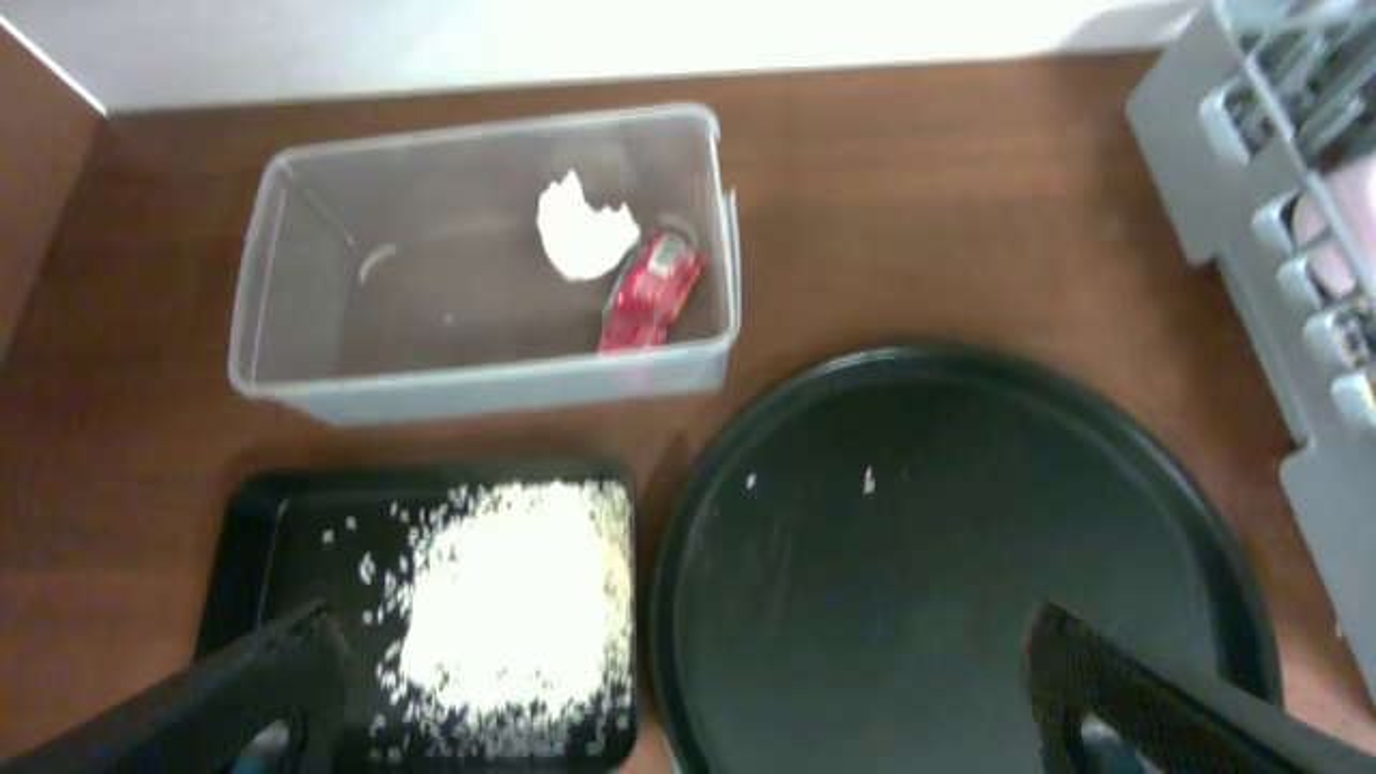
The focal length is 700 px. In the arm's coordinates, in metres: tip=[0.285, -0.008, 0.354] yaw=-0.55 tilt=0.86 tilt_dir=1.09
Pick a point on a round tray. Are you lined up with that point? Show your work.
Round tray: pixel (929, 493)
Where the gripper would land if lowered straight down: (727, 675)
Gap right in the image ~ 0.136 m
Gap up in the image ~ 0.114 m
Image right, in the arm's axes = (cos(yaw), sin(yaw)) = (cos(-0.55), sin(-0.55)) = (0.853, -0.523)
Image up, in the arm's axes = (-sin(yaw), cos(yaw)) = (0.523, 0.853)
Move = gap right * image right + gap up * image up = 0.136 * (0.853, -0.523) + 0.114 * (0.523, 0.853) = (0.176, 0.026) m
Goal = tip + move = (0.285, -0.008) + (0.176, 0.026) = (0.461, 0.018) m
Length of the move = sqrt(0.176**2 + 0.026**2) = 0.178 m
Lined up (within 0.02 m)? 0.178 >= 0.02, so no
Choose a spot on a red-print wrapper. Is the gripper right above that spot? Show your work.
Red-print wrapper: pixel (661, 276)
Where the gripper would land if lowered straight down: (727, 675)
Gap right in the image ~ -0.047 m
Gap up in the image ~ 0.278 m
Image right, in the arm's axes = (cos(yaw), sin(yaw)) = (cos(-0.55), sin(-0.55)) = (0.853, -0.523)
Image up, in the arm's axes = (-sin(yaw), cos(yaw)) = (0.523, 0.853)
Move = gap right * image right + gap up * image up = -0.047 * (0.853, -0.523) + 0.278 * (0.523, 0.853) = (0.105, 0.262) m
Goal = tip + move = (0.285, -0.008) + (0.105, 0.262) = (0.390, 0.254) m
Length of the move = sqrt(0.105**2 + 0.262**2) = 0.282 m
Lined up (within 0.02 m)? 0.282 >= 0.02, so no
